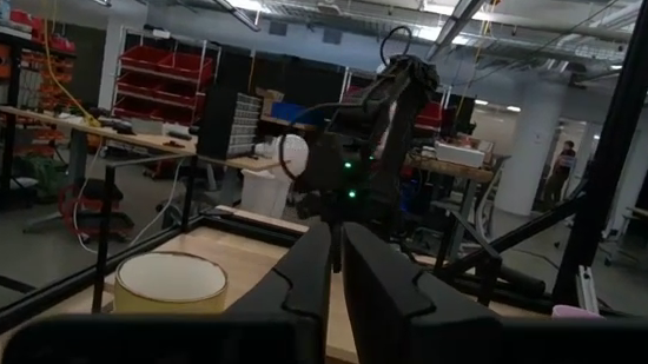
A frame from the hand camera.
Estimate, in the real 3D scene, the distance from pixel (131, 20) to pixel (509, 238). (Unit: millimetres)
Around 5434 millimetres.
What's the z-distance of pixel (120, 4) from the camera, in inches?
Around 189 inches.
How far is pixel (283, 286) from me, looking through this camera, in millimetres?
Around 67 millimetres.
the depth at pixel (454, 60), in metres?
Around 4.97 metres.
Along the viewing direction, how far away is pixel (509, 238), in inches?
Around 30 inches.
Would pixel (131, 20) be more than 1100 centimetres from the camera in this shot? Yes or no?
No.
